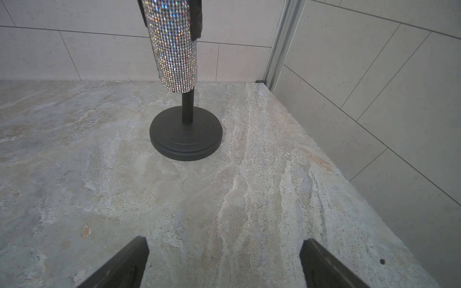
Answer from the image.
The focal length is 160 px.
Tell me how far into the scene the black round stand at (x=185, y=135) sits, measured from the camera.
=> 24.6 centimetres
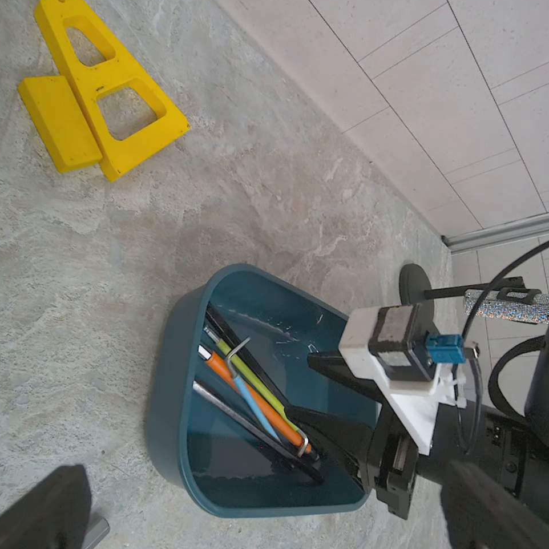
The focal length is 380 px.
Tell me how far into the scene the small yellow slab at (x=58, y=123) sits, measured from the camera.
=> 26.3 centimetres
